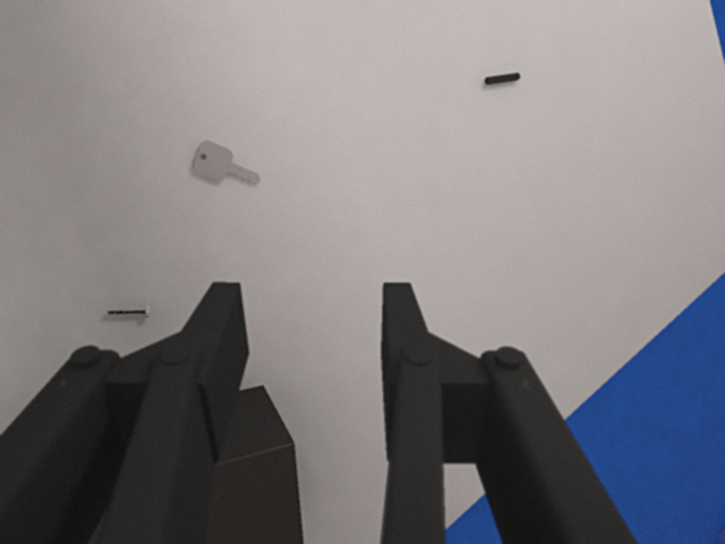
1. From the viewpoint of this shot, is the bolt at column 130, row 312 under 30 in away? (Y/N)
Y.
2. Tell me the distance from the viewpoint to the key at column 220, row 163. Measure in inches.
It's about 13.7 in away.
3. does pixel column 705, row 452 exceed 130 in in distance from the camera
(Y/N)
N.
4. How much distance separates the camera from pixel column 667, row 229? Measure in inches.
Roughly 20.9 in from the viewpoint.
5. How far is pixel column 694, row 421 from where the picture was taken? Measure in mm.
1643 mm, roughly.
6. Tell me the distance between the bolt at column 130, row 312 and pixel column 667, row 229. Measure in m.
It's about 0.494 m.
